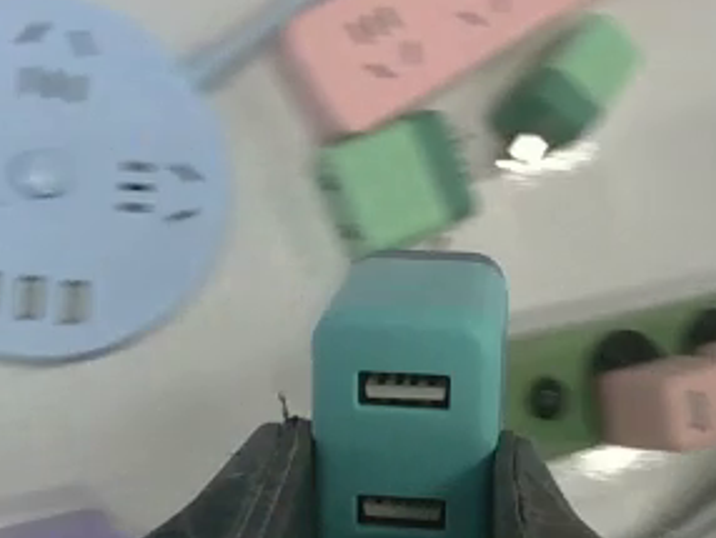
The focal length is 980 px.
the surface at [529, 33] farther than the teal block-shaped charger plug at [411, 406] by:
23.2 centimetres.
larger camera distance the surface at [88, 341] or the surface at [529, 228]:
The surface at [529, 228].
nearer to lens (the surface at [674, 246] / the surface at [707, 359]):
The surface at [707, 359].
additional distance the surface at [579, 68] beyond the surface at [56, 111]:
5.1 centimetres.
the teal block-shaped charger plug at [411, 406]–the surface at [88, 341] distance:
18.4 centimetres.
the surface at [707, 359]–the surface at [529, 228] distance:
8.6 centimetres.
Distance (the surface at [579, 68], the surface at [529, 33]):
2.6 centimetres.
